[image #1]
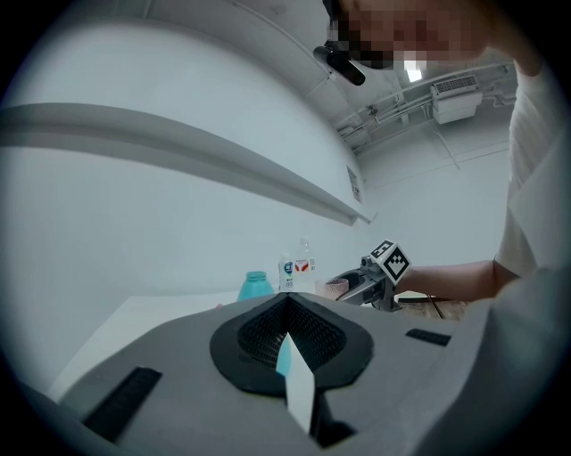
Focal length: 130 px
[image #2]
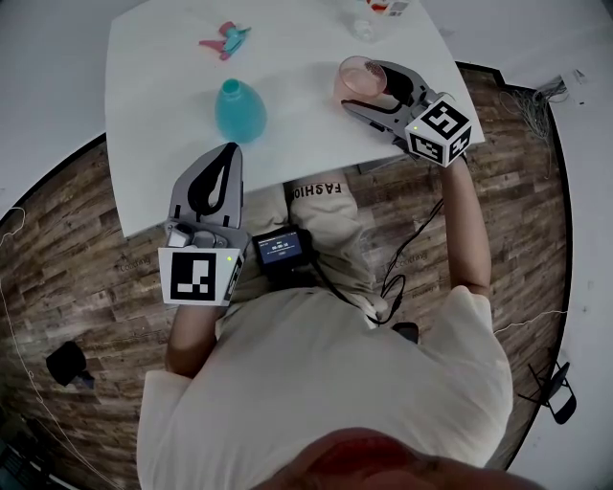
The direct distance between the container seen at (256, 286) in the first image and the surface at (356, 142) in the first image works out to 319.6 cm.
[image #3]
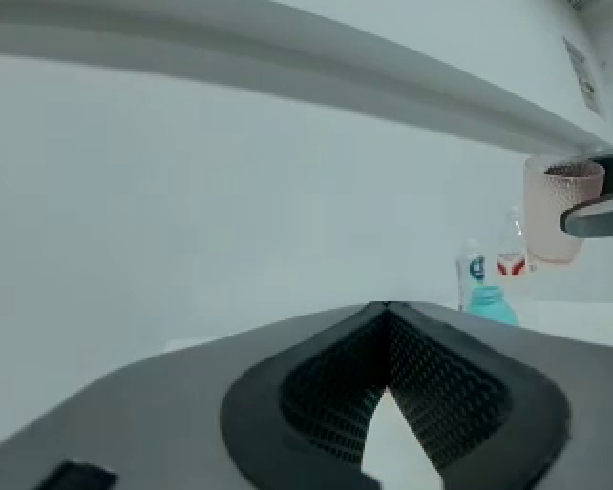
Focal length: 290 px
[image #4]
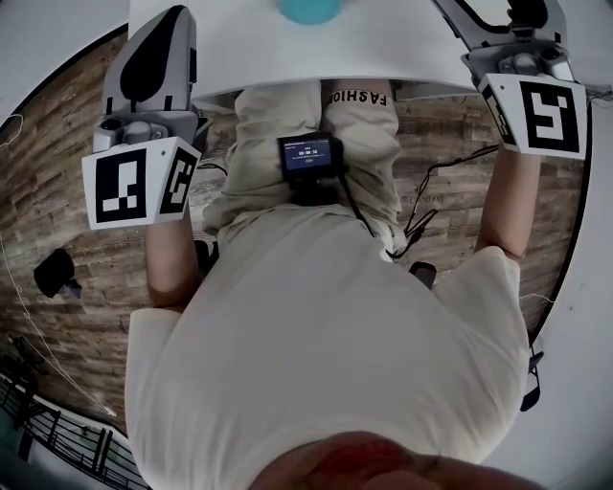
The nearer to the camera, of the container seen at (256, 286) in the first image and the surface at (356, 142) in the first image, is the container seen at (256, 286) in the first image.
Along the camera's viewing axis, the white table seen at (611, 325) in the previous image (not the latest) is 33.3 cm out.
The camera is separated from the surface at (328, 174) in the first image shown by 131.0 cm.
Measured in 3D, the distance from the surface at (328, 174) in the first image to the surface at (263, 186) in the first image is 77.4 cm.
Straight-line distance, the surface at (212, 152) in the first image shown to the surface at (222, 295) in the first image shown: 74.7 cm.
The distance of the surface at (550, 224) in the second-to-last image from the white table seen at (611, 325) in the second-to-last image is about 36.5 cm.
